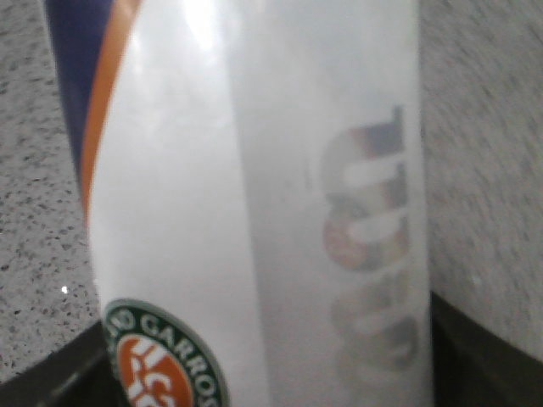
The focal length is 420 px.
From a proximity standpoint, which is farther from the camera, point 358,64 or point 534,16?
point 534,16

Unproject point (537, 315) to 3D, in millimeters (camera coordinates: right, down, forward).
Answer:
(133, 60, 208)

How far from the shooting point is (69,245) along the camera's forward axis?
0.187m

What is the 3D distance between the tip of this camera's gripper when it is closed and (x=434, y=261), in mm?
117

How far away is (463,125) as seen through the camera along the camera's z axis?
209 millimetres

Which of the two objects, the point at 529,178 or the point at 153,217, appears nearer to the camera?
the point at 153,217

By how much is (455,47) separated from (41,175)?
206 millimetres

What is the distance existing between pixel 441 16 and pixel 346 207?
7.15 inches

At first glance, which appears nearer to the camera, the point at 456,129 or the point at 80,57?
the point at 80,57

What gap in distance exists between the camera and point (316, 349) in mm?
69

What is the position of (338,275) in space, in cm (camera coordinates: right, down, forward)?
(1.2, 1.4, 7.1)

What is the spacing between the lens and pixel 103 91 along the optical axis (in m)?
0.066

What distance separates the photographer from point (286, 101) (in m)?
0.066

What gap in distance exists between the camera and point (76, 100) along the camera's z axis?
0.227 ft

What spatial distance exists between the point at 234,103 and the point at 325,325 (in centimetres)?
3.9

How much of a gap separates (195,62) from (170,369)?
4.8 cm

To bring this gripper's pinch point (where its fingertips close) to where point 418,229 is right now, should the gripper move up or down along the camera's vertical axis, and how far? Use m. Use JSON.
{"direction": "up", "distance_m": 0.025}

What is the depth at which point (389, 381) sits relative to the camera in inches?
2.59

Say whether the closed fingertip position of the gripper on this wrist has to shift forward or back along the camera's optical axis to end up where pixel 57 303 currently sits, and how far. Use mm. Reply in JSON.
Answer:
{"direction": "forward", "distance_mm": 69}

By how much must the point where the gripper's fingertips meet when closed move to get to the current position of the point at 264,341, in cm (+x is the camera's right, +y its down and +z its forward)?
(-0.4, -0.7, -4.7)

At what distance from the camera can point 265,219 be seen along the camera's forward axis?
6.8 cm

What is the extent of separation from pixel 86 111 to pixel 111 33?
1.3cm

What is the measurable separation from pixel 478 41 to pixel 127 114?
8.01 inches

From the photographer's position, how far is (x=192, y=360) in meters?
0.067

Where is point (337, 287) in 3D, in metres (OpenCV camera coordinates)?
(0.011, 0.016, 0.070)
